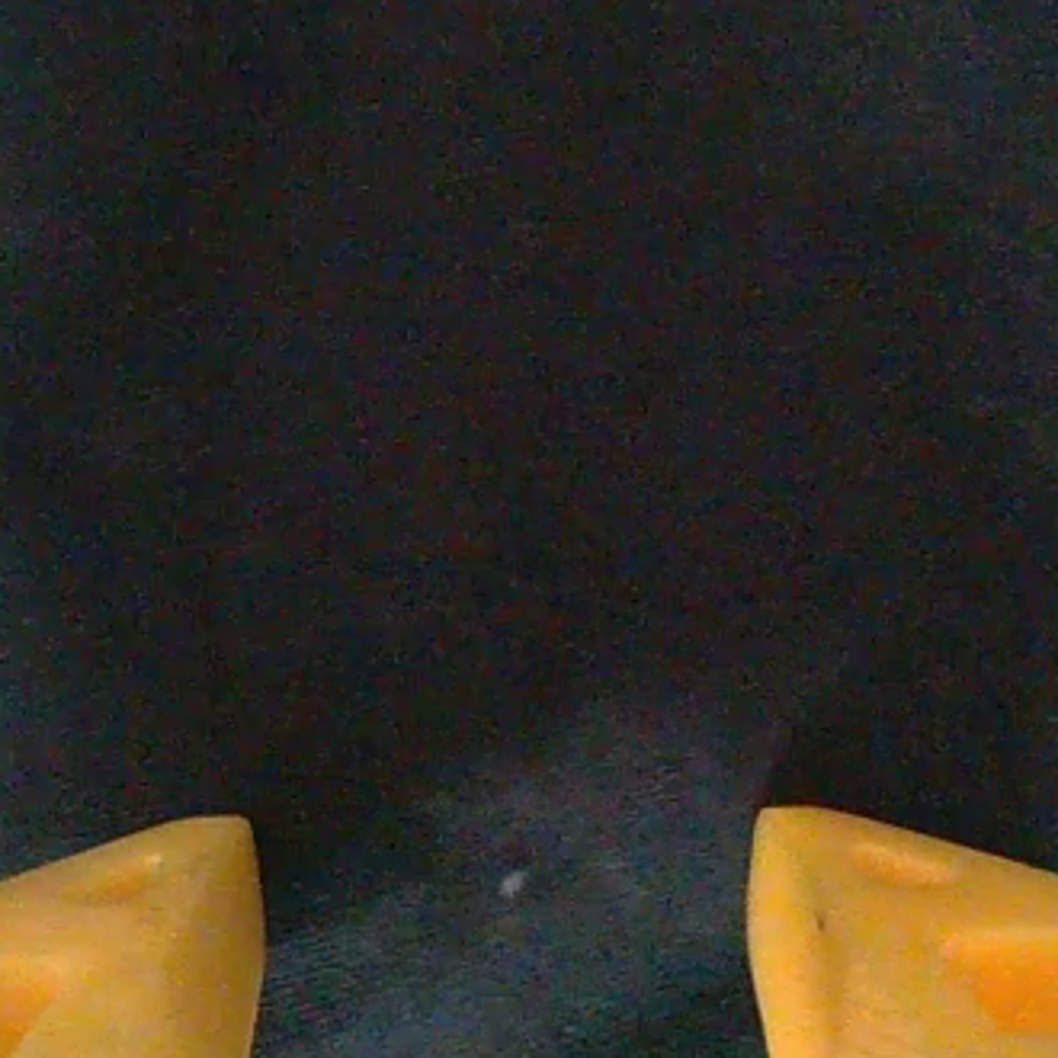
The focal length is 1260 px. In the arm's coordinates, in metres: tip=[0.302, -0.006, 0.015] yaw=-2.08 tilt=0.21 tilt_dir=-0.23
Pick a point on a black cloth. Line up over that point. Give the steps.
Black cloth: pixel (479, 258)
Spot straight below the gripper: (512, 834)
Error right in the picture: about -0.002 m
Error up in the picture: about 0.045 m
Picture right, in the arm's axes = (cos(yaw), sin(yaw)) = (cos(-2.08), sin(-2.08)) = (-0.487, -0.873)
Picture up, in the arm's axes = (-sin(yaw), cos(yaw)) = (0.873, -0.487)
Move = error right * picture right + error up * picture up = -0.002 * (-0.487, -0.873) + 0.045 * (0.873, -0.487) = (0.040, -0.020) m
Target = tip + move = (0.302, -0.006) + (0.040, -0.020) = (0.342, -0.026) m
Distance to move = sqrt(0.040^2 + (-0.020)^2) = 0.045 m
Lined up before moving (within 0.02 m)? 0.045 >= 0.02, so no
